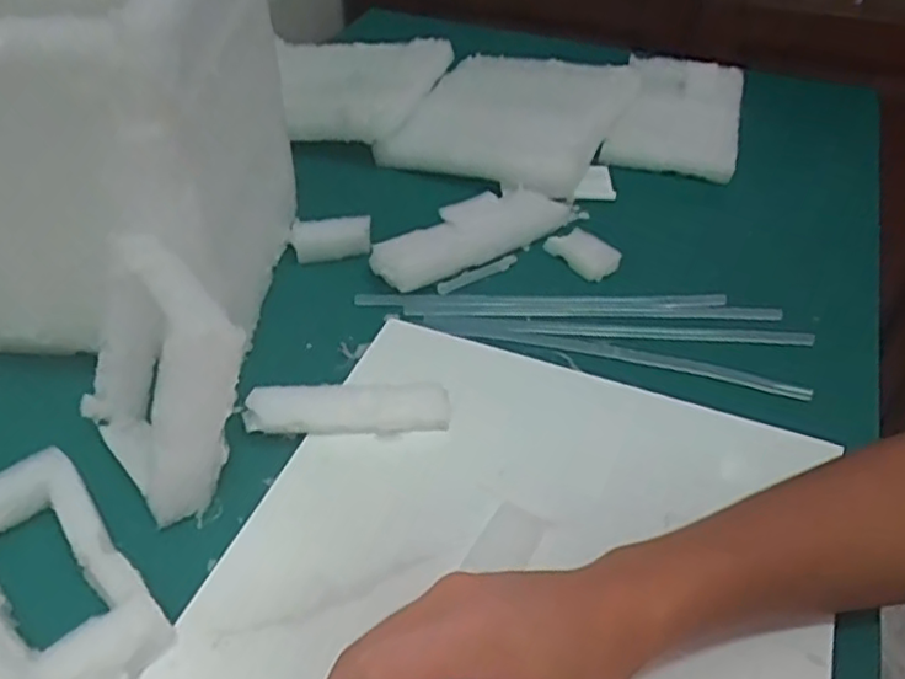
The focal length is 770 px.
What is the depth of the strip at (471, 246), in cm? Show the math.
Edge pixels: (379, 277), (563, 203)
Actual size ≈ 15.3 cm
Apparent size = sqrt((563 - 379)^2 + (277 - 203)^2) = 198 px
Depth = focal length * actual size / apparent size = 770 * 15.3 / 198 = 59.5 cm
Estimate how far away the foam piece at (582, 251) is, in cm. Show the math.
Edge pixels: (552, 236), (612, 273)
Actual size ≈ 5.4 cm
Apparent size = sqrt((612 - 552)^2 + (273 - 236)^2) = 70 px
Depth = focal length * actual size / apparent size = 770 * 5.4 / 70 = 59.4 cm
